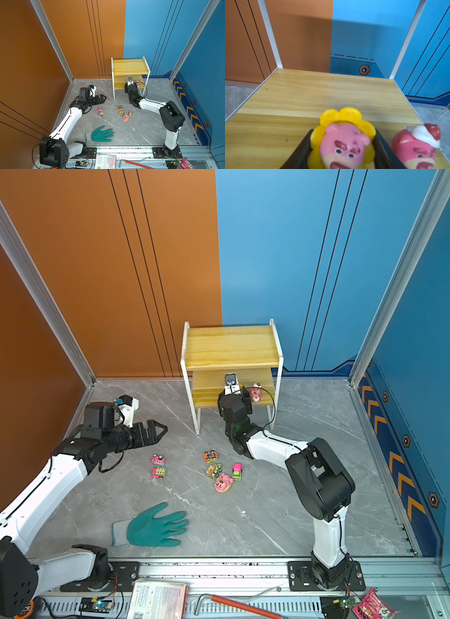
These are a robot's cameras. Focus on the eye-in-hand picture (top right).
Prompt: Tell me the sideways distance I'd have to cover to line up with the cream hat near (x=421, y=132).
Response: right 7.0 cm

